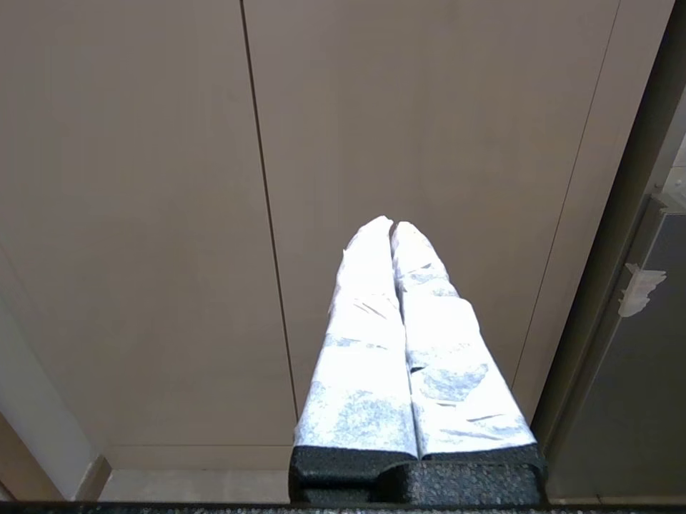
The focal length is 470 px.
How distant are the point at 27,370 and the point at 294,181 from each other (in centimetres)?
91.9

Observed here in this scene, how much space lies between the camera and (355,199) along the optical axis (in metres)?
0.90

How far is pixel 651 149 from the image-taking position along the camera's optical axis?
0.84 m

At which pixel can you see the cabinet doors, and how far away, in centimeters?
[391,143], 83.3 centimeters

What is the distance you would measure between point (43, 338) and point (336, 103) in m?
0.96

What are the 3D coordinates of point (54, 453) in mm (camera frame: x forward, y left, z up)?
(1310, 819, -559)

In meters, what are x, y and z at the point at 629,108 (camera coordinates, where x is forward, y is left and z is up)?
(0.794, -0.496, 0.256)

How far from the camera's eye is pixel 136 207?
93.2cm

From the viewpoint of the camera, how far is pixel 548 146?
2.739 feet

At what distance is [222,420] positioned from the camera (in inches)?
52.53

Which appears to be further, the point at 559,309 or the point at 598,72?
the point at 559,309

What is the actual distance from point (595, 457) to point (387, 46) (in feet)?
3.91

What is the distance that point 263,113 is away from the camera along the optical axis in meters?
0.81

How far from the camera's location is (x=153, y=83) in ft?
2.58

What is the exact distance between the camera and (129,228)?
960 millimetres

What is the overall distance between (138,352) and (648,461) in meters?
1.40

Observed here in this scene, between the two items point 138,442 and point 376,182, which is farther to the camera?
point 138,442
